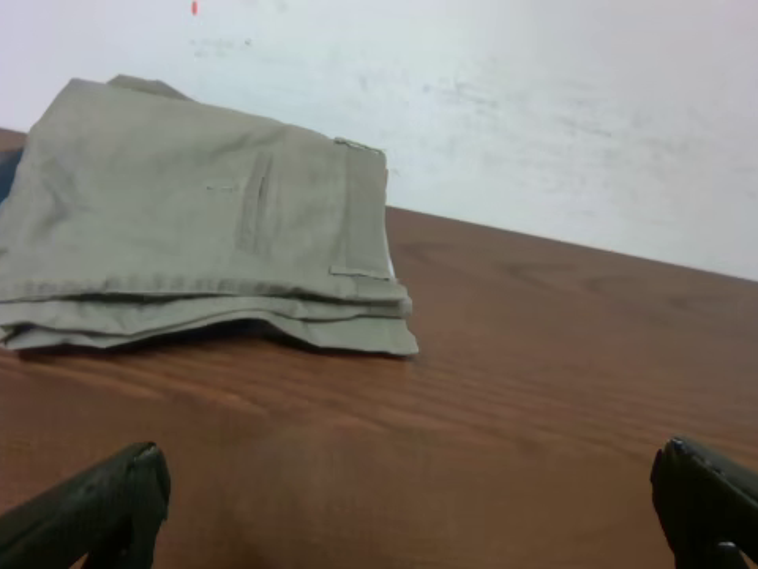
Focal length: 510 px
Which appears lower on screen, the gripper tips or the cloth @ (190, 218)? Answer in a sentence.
The gripper tips are lower in the picture.
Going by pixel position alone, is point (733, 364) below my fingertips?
No.
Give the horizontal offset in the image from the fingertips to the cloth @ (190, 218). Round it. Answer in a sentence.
I'd say 15 cm to the left.
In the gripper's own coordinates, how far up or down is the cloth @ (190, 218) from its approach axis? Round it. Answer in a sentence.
Go 4 cm down.
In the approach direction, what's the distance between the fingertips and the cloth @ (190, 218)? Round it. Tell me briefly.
Roughly 25 cm ahead of the tips.
